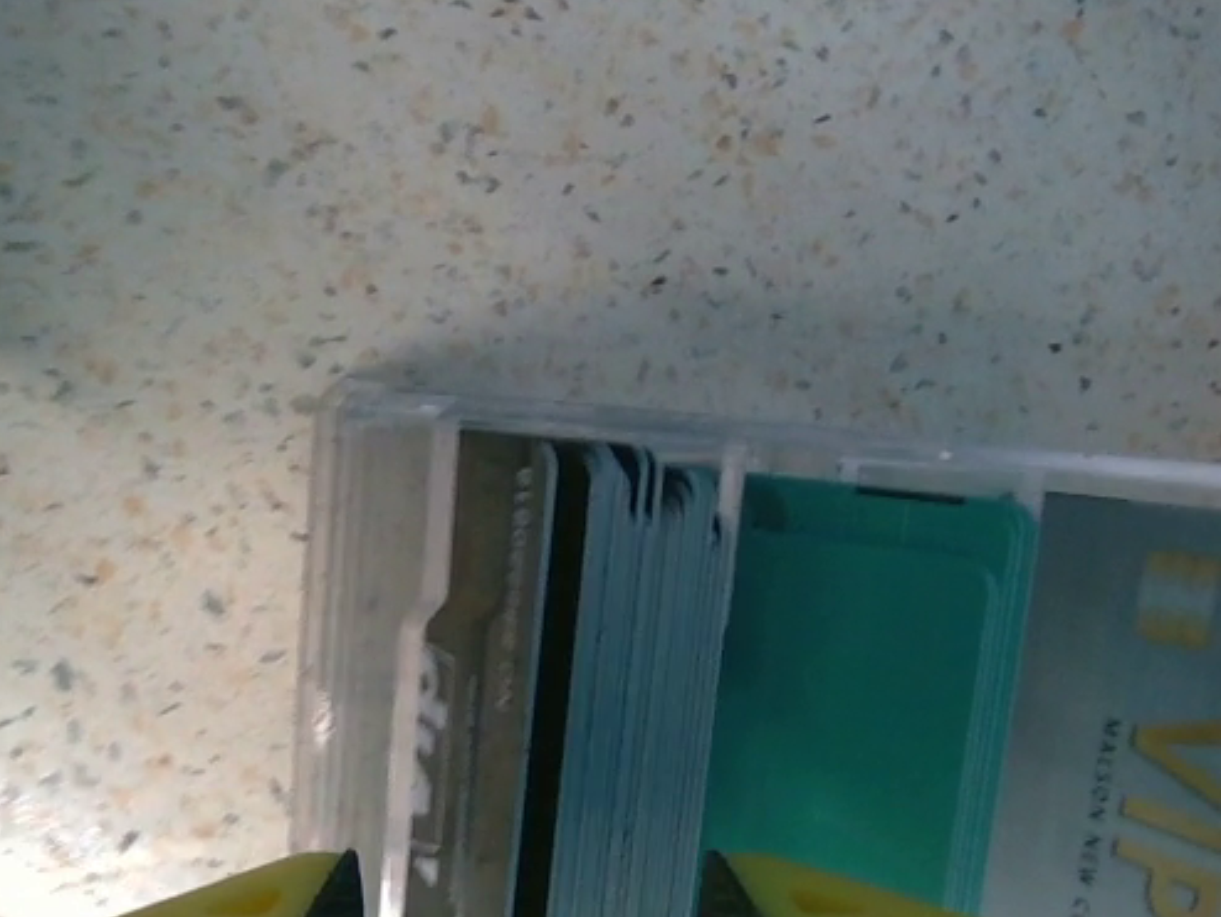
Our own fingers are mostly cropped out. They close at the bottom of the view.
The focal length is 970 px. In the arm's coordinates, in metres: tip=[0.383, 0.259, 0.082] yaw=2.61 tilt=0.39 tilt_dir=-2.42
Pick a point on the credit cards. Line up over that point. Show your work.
Credit cards: at (614, 755)
Going straight down, the gripper lands at: (516, 847)
Error right in the picture ≈ 0.011 m
Error up in the picture ≈ 0.010 m
Picture right, in the arm's axes = (cos(yaw), sin(yaw)) = (cos(2.61), sin(2.61)) = (-0.862, 0.507)
Picture up, in the arm's axes = (-sin(yaw), cos(yaw)) = (-0.507, -0.862)
Move = error right · picture right + error up · picture up = 0.011 · (-0.862, 0.507) + 0.010 · (-0.507, -0.862) = (-0.015, -0.003) m
Goal = tip + move = (0.383, 0.259) + (-0.015, -0.003) = (0.368, 0.256) m
Distance to move = √((-0.015)² + (-0.003)²) = 0.015 m
Lined up before the move (within 0.02 m)? 0.015 < 0.02, so yes
